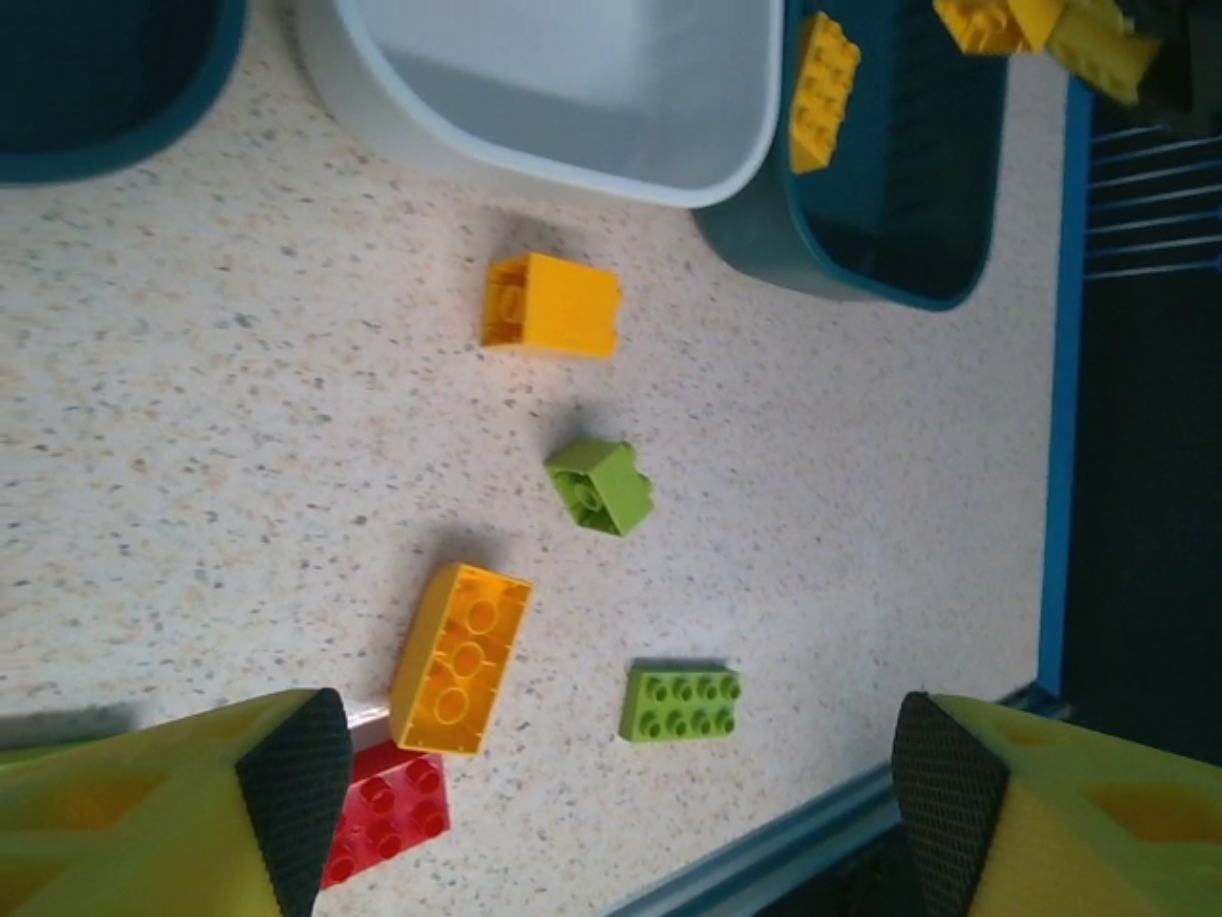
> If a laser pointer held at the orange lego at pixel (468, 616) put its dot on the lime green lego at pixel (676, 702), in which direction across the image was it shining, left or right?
right
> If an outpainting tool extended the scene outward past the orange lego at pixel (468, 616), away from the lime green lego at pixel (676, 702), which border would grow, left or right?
left
